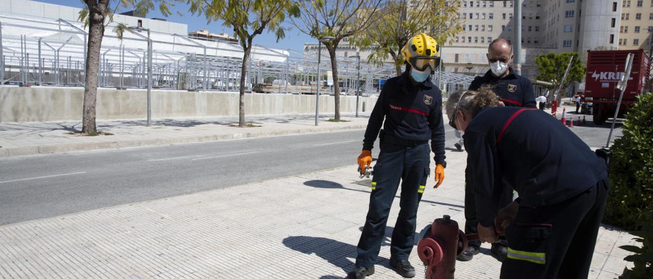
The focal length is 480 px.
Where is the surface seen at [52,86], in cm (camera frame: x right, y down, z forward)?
(-998, -194, 1748)

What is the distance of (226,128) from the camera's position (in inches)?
671

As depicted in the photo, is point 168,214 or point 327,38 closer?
point 168,214

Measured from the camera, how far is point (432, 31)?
80.0ft

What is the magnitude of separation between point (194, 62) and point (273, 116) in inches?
182

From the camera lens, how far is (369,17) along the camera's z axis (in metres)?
21.8

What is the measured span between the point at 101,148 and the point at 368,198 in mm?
8011

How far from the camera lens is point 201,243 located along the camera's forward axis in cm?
458

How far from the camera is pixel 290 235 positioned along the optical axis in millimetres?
4863

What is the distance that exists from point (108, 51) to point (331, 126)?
1005 cm

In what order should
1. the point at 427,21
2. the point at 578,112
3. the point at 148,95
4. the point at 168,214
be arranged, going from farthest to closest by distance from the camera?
the point at 578,112 → the point at 427,21 → the point at 148,95 → the point at 168,214

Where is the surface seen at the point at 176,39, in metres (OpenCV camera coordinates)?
(-9.46, -6.33, 30.30)

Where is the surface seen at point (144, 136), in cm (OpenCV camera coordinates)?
(-515, -9, 1355)

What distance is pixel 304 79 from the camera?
32375 millimetres

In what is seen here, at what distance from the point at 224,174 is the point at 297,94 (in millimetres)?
19802

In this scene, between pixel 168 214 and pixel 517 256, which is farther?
pixel 168 214

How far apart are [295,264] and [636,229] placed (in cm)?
363

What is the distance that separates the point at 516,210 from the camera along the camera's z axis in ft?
8.33

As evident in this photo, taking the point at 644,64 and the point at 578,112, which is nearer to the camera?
the point at 644,64

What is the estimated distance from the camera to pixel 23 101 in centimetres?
1562

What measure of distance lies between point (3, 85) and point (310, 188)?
1324 cm

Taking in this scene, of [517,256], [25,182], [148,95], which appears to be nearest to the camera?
[517,256]

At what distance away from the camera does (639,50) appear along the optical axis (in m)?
24.6
